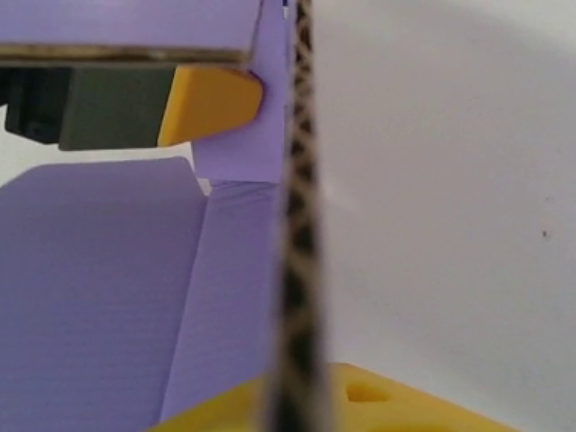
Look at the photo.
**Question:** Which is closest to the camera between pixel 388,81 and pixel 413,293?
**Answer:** Pixel 413,293

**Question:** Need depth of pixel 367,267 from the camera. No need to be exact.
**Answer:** 308 millimetres

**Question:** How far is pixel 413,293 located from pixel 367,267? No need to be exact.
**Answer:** 26 millimetres

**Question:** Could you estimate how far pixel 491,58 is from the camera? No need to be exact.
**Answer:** 352 millimetres

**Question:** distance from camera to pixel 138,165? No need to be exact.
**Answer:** 357 millimetres

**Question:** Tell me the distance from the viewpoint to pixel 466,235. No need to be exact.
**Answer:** 305 millimetres

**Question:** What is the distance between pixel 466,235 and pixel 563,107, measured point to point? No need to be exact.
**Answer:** 98 millimetres

